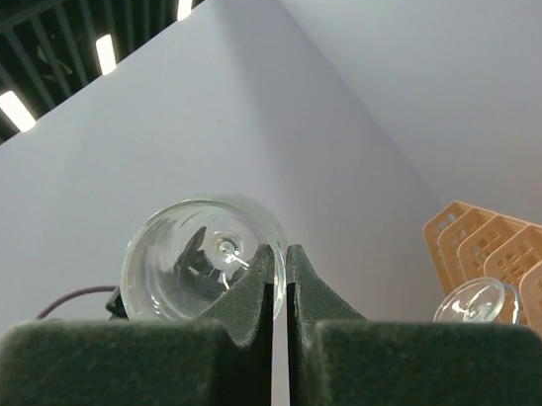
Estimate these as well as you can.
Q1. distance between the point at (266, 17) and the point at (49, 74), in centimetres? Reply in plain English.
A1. The point at (49, 74) lies at a distance from the point at (266, 17) of about 231.2 cm.

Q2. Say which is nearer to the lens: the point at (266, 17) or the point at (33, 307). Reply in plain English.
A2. Comparing how far the point at (266, 17) and the point at (33, 307) are from the camera, the nearer is the point at (33, 307).

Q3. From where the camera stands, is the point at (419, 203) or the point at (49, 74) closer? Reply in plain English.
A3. In this photo, of the point at (419, 203) and the point at (49, 74), the one closer to the camera is the point at (419, 203).

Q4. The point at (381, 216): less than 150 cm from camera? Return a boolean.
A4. true

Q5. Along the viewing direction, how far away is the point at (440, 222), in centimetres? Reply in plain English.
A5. In this image, the depth of the point at (440, 222) is roughly 72.6 cm.

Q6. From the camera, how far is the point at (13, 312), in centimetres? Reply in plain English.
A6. The camera depth at the point at (13, 312) is 71.2 cm.

